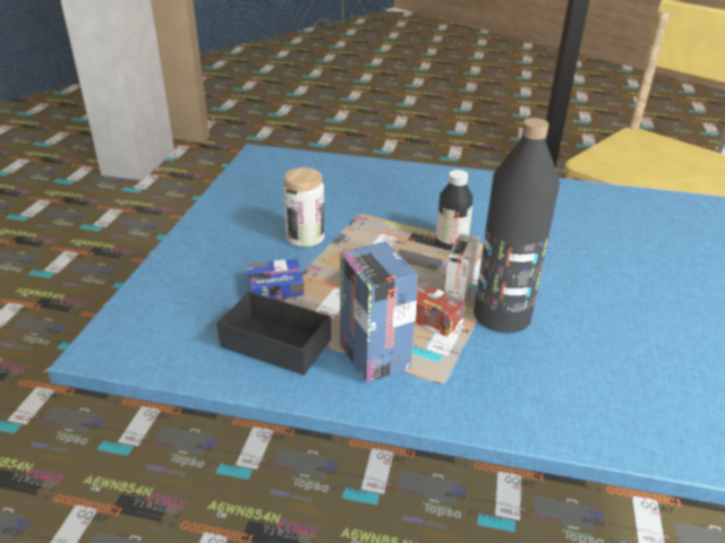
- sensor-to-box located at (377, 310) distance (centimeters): 82
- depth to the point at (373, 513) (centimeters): 147
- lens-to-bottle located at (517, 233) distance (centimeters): 88
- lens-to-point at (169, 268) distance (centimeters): 111
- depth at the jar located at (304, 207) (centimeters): 111
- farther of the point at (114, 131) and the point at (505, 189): point at (114, 131)
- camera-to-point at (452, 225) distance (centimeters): 113
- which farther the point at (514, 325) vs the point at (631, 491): point at (631, 491)
